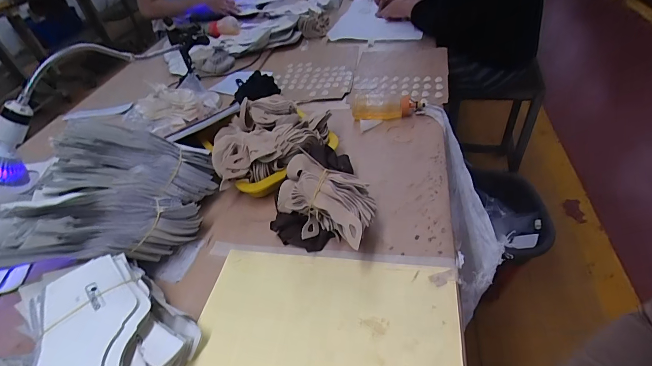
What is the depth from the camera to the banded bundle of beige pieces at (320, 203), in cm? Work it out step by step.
Edges: (314, 144), (314, 238)
Actual span across the line of sight ≈ 13.1 cm
Span in the image = 238 - 144 = 94 px
Focal length ≈ 340 px
Depth = focal length × actual span / span in the image = 340 × 13.1 / 94 = 47.4 cm
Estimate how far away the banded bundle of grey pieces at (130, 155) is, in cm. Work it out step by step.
Edges: (44, 174), (218, 186)
Actual span across the line of sight ≈ 26.3 cm
Span in the image = √((218 - 44)² + (186 - 174)²) = 174 px
Depth = focal length × actual span / span in the image = 340 × 26.3 / 174 = 51.4 cm
